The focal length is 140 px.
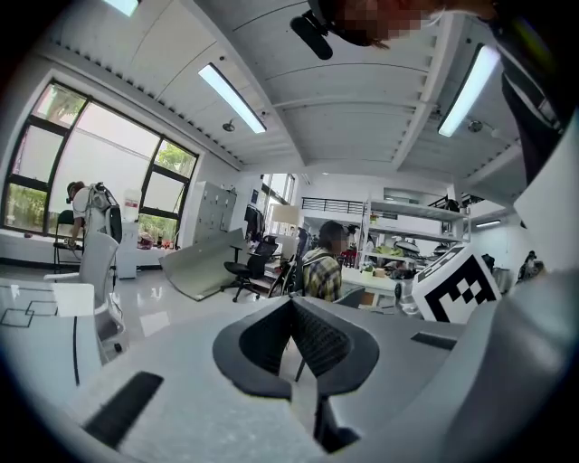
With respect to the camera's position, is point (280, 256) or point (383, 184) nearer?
point (280, 256)

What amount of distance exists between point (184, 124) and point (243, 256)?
121.92 inches

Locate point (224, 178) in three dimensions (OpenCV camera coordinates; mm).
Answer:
(-1695, -1342, 3314)

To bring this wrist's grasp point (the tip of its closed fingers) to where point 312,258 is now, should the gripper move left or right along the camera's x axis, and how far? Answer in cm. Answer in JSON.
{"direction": "right", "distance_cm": 15.4}

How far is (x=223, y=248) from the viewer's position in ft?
9.05

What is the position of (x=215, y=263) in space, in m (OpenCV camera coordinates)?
(-1.397, 0.655, 2.398)

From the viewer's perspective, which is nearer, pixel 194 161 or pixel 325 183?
pixel 194 161

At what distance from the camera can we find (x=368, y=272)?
49.98 inches

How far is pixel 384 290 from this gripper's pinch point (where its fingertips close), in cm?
131.9

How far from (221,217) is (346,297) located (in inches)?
116.58

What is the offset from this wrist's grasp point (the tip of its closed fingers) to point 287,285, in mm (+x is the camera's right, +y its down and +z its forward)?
(-20, 301, 720)

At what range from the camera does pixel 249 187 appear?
4276 mm

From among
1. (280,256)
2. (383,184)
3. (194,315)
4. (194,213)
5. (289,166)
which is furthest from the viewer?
(383,184)

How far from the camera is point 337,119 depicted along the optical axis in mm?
1689

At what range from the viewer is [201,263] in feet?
7.20

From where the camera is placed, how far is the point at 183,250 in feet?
6.59

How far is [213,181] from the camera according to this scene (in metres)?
3.01

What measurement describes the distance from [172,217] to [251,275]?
220.8 cm

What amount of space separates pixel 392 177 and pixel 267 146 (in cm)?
279.1

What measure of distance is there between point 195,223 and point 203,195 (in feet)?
1.85

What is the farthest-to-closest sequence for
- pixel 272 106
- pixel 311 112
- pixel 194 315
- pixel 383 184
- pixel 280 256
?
pixel 383 184 > pixel 280 256 > pixel 311 112 > pixel 272 106 > pixel 194 315

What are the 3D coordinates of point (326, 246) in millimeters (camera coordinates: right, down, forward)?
(267, 123, 965)

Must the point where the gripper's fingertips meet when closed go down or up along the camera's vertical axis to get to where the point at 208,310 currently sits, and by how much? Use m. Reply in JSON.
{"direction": "down", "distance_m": 0.958}

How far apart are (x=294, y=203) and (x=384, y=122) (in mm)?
5904

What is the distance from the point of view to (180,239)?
2543 millimetres

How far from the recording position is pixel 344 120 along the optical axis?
66.20 inches
